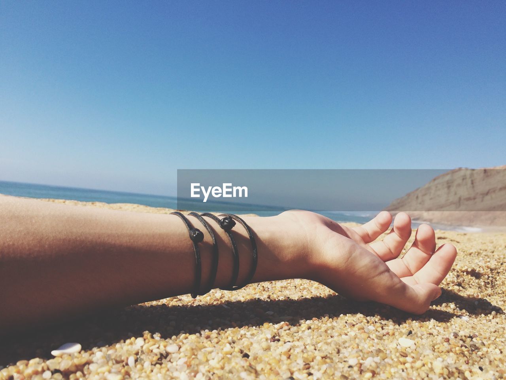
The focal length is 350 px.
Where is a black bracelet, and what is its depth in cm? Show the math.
Location: (195, 240)
Edges: (180, 212), (196, 297)
Apparent size = sqrt((196 - 180)^2 + (297 - 212)^2) = 86 px
Actual size ≈ 6.1 cm
Distance from the camera = focal length * actual size / apparent size = 350 * 6.1 / 86 = 24.8 cm
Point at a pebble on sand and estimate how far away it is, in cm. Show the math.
Location: (67, 349)
Edges: (51, 353), (80, 345)
Apparent size = sqrt((80 - 51)^2 + (353 - 345)^2) = 30 px
Actual size ≈ 1.7 cm
Distance from the camera = focal length * actual size / apparent size = 350 * 1.7 / 30 = 19.8 cm
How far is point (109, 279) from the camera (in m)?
0.235
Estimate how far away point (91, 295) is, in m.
0.231
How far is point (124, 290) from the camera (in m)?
0.242
